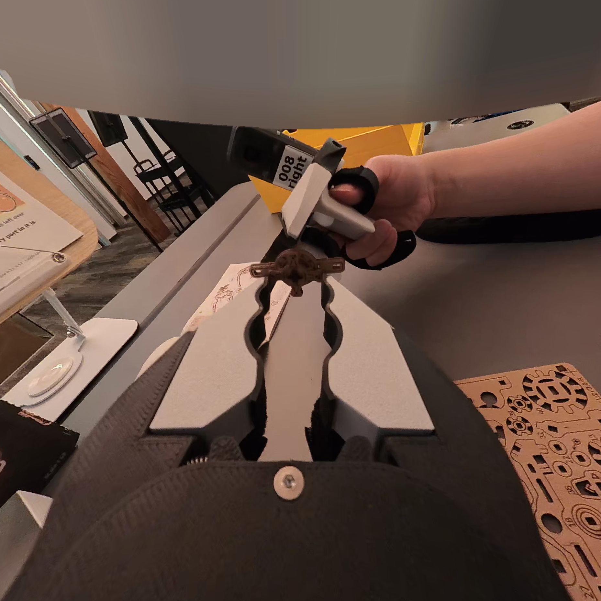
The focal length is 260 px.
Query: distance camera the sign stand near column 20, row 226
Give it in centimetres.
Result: 29.5 cm
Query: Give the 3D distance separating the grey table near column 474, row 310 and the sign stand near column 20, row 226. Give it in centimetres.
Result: 48.8 cm
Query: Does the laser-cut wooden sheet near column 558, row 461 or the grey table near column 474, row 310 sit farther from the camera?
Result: The grey table
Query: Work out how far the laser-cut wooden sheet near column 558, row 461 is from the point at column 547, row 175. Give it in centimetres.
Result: 22.7 cm
